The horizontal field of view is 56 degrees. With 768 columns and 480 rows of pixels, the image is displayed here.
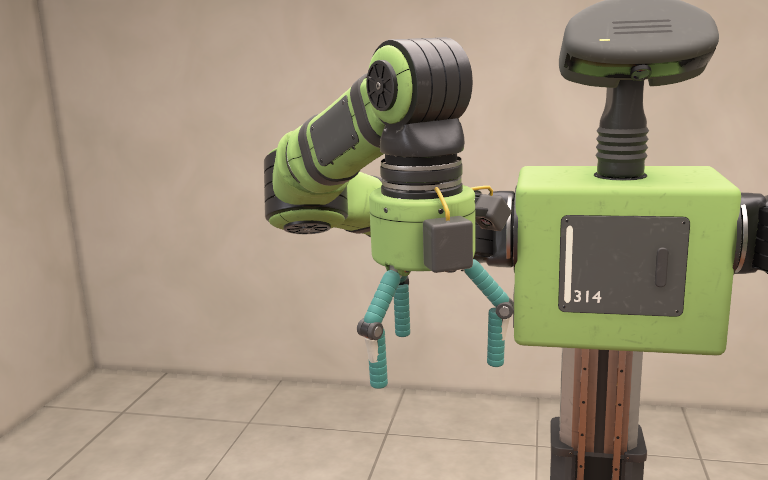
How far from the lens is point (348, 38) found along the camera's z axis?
294.3 cm

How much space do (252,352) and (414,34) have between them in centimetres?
164.9

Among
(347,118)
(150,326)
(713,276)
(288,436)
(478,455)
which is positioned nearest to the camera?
(347,118)

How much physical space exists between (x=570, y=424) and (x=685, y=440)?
188.5cm

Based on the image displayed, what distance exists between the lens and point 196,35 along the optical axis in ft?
10.09

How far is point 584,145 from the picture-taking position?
2861 mm

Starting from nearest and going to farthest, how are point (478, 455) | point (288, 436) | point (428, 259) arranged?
point (428, 259)
point (478, 455)
point (288, 436)

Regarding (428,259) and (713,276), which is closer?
(428,259)

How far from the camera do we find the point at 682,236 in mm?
904

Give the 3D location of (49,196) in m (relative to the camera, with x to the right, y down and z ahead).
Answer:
(-1.528, -0.199, 3.296)

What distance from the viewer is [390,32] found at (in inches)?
114.21

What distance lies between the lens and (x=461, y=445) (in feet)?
9.33

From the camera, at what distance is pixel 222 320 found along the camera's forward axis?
3428mm

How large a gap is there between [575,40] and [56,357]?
3164mm

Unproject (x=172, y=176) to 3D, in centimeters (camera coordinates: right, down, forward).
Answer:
(-96.1, -28.9, 327.8)

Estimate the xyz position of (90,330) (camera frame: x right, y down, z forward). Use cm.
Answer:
(-146.7, 45.2, 360.4)

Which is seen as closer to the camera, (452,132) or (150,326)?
(452,132)

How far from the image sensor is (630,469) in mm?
1205

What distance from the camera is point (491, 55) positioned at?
284.3 cm

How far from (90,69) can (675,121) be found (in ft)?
8.17

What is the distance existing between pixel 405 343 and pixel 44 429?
159.6 centimetres

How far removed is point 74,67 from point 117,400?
152.2cm

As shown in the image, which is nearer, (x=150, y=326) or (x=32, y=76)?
(x=32, y=76)
